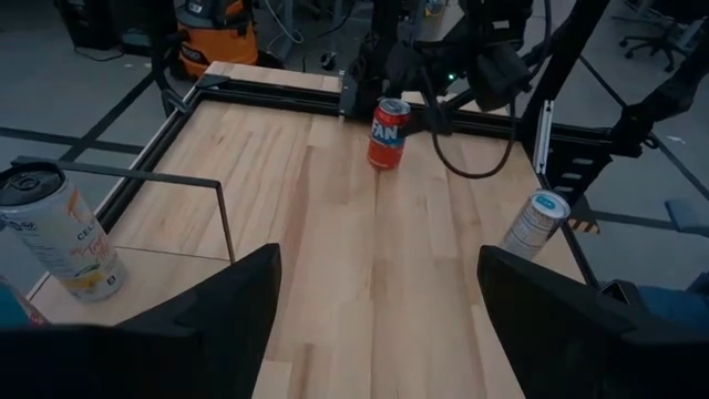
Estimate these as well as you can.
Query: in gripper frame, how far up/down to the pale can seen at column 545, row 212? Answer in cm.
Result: Down: 11.2 cm
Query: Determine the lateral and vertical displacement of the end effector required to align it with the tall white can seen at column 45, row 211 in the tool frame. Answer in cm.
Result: Left: 27.3 cm; down: 5.3 cm
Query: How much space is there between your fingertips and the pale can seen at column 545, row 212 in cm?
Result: About 41.9 cm
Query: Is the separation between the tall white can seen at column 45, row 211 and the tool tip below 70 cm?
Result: Yep
